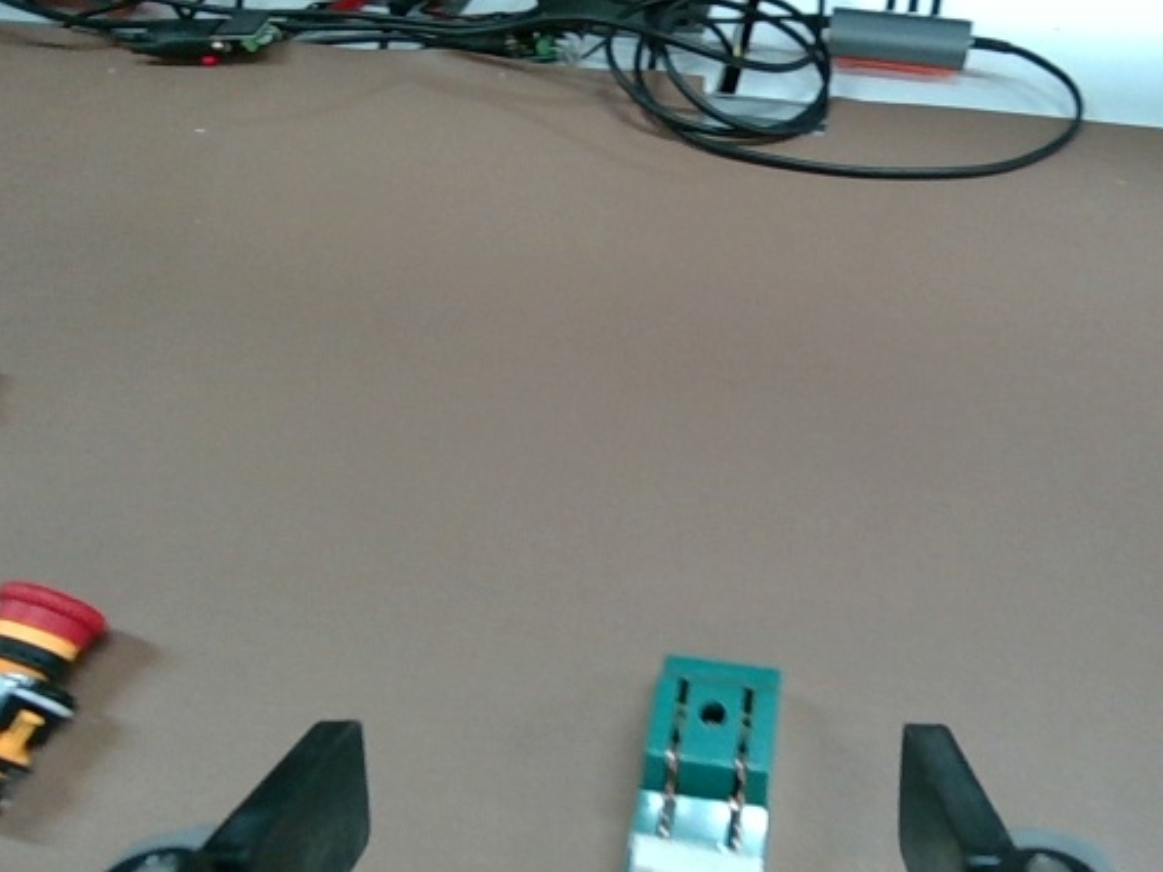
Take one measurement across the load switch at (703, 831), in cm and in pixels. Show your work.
True size ≈ 4.3 cm
Edges: (631, 824), (767, 839)
Size in the image = √((767 − 631)² + (839 − 824)²) = 137 px
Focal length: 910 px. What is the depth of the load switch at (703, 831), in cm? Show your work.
Distance = focal length × true size / size in the image = 910 × 4.3 / 137 = 28.6 cm
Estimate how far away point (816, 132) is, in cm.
56.3
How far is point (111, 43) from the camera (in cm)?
62.4
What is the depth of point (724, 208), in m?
0.519
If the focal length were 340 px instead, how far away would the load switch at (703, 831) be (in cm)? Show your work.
Distance = focal length × true size / size in the image = 340 × 4.3 / 137 = 10.7 cm
